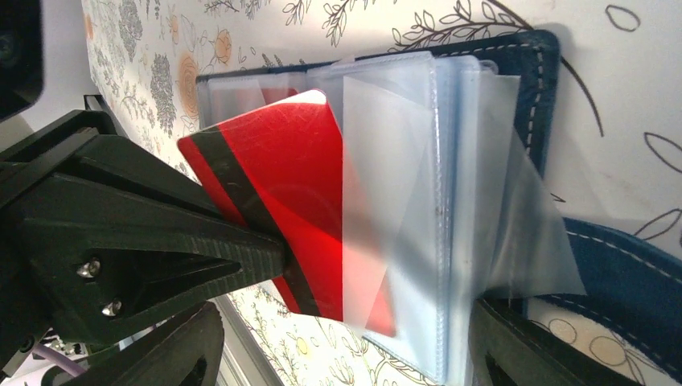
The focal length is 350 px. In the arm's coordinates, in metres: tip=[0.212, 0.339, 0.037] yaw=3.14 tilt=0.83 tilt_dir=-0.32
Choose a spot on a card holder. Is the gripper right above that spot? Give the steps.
Card holder: pixel (547, 96)
Spot straight below the gripper: (390, 297)
Offset right in the image ≈ 0.035 m
Offset up in the image ≈ 0.058 m
Image right, in the arm's axes = (cos(yaw), sin(yaw)) = (cos(3.14), sin(3.14)) = (-1.000, 0.002)
Image up, in the arm's axes = (-sin(yaw), cos(yaw)) = (-0.002, -1.000)
Move = offset right · image right + offset up · image up = 0.035 · (-1.000, 0.002) + 0.058 · (-0.002, -1.000) = (-0.035, -0.058) m
Goal = tip + move = (0.212, 0.339) + (-0.035, -0.058) = (0.177, 0.281) m
Length of the move = √((-0.035)² + (-0.058)²) = 0.068 m
Lined up (within 0.02 m)? 0.068 ≥ 0.02, so no
